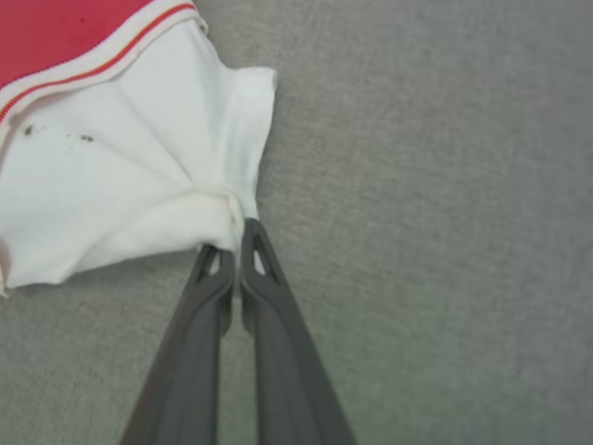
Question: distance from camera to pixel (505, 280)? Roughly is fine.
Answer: 15 centimeters.

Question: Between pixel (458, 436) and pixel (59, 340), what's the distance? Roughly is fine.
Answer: 15 centimeters.

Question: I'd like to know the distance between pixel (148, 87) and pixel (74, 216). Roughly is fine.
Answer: 6 centimeters.

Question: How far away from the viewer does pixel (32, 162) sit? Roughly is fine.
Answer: 12 centimeters.

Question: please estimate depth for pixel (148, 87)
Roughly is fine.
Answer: 14 centimeters.

